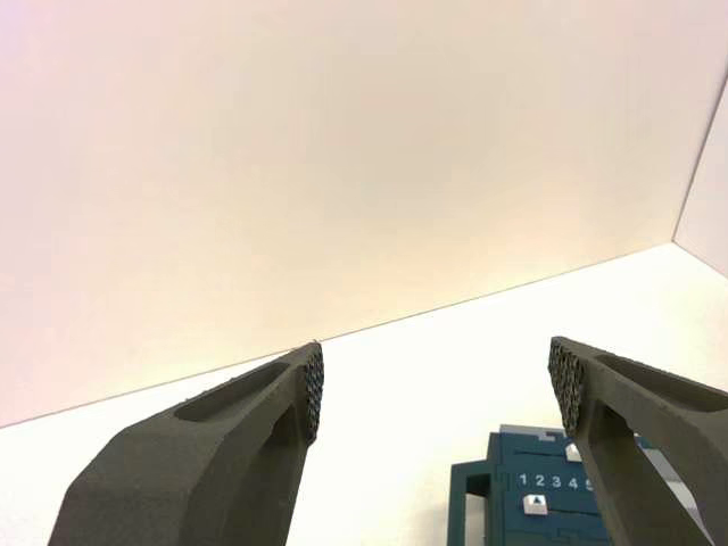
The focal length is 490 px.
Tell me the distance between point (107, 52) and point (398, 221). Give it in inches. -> It's about 14.3 inches.
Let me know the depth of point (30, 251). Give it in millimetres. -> Looks like 538 millimetres.
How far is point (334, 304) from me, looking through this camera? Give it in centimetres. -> 70.2 centimetres from the camera.
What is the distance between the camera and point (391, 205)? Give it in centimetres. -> It's roughly 64.3 centimetres from the lens.
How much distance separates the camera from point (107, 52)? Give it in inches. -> Looks like 18.3 inches.
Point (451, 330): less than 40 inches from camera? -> Yep
